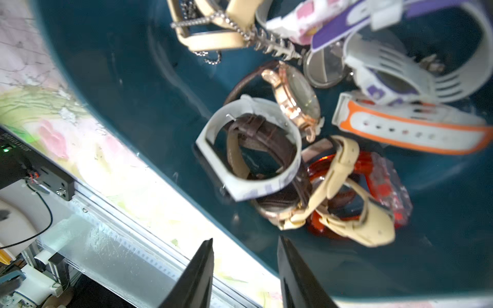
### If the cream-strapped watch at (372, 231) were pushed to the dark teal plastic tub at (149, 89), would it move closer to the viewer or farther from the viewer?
Farther.

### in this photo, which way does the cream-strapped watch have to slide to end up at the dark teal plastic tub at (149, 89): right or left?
Left.

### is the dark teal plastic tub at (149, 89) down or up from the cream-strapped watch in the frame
Up.

